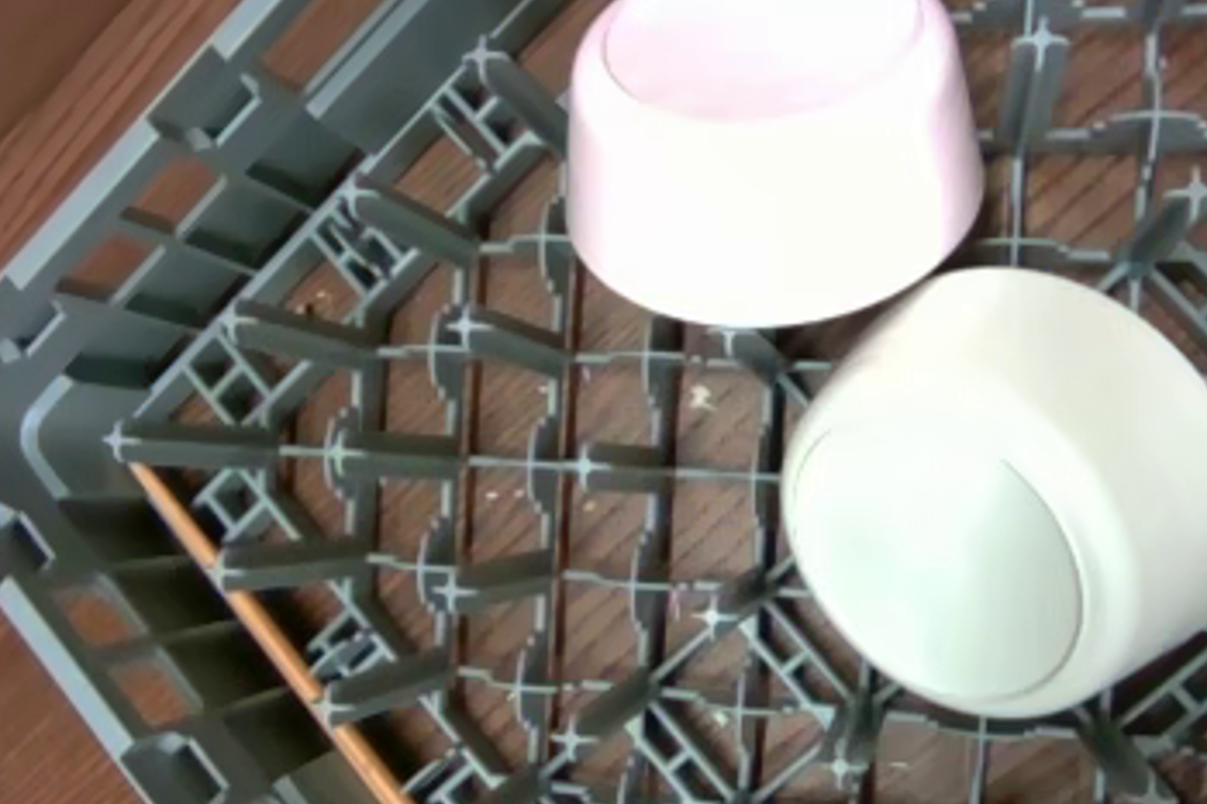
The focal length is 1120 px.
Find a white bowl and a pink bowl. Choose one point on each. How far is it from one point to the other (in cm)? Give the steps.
White bowl: at (1015, 474), depth ≈ 24.8 cm
Pink bowl: at (777, 146), depth ≈ 26.4 cm
Gap in the image plane ≈ 9.3 cm
Depth gap = 26.4 − 24.8 = 1.6 cm
Total distance = √(gap in the image plane² + depth gap²) = √(9.3² + 1.6²) = 9.4 cm
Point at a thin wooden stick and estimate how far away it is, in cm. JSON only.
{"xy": [384, 781], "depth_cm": 39.3}
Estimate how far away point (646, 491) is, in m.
0.391
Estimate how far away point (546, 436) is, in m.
0.400
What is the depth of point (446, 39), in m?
0.373
